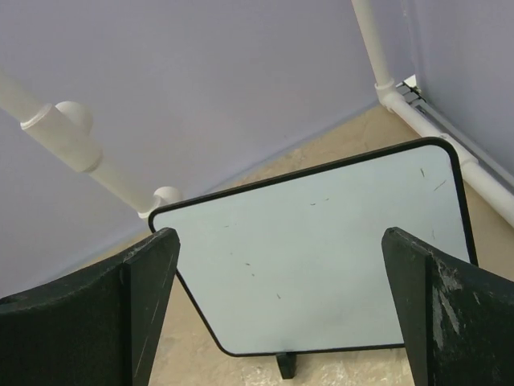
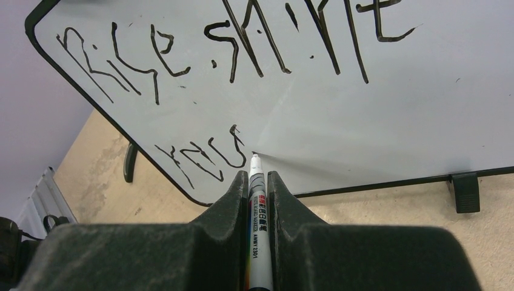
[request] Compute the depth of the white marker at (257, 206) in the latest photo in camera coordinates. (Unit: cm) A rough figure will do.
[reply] Its depth is about 11 cm.
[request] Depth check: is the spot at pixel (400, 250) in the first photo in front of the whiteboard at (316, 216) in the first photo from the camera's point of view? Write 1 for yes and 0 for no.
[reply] 1
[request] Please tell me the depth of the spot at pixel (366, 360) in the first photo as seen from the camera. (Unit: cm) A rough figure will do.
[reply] Around 37 cm.
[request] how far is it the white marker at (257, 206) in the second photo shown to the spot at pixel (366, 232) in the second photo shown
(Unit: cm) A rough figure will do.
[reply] Approximately 8 cm.
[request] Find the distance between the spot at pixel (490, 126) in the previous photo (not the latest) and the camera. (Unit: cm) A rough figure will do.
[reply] About 43 cm from the camera.
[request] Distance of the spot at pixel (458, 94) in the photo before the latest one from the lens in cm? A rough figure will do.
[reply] I'd estimate 48 cm.
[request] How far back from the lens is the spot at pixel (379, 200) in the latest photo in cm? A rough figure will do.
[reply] The spot at pixel (379, 200) in the latest photo sits about 21 cm away.
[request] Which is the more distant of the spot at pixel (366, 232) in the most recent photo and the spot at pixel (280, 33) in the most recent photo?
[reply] the spot at pixel (280, 33) in the most recent photo
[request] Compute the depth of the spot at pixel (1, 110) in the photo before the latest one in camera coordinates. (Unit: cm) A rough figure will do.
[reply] Estimated at 57 cm.
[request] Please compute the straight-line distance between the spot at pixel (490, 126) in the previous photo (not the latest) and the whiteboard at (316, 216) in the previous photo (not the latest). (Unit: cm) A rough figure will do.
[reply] Around 31 cm, point to point.
